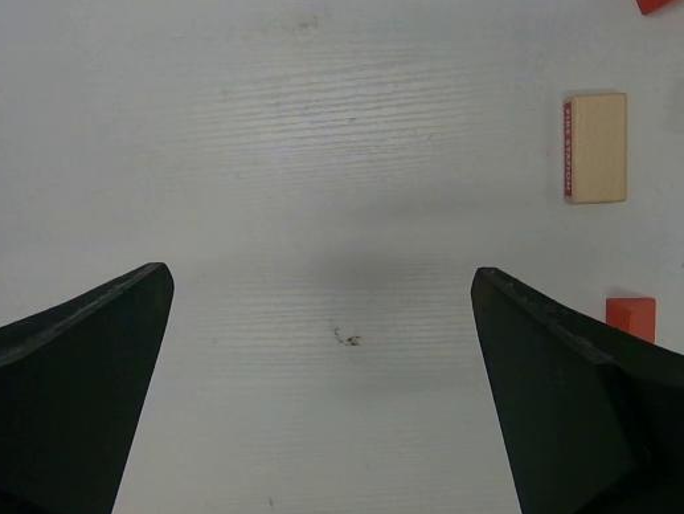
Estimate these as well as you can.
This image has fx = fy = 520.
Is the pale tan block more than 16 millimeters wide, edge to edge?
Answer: yes
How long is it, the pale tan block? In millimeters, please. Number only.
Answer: 58
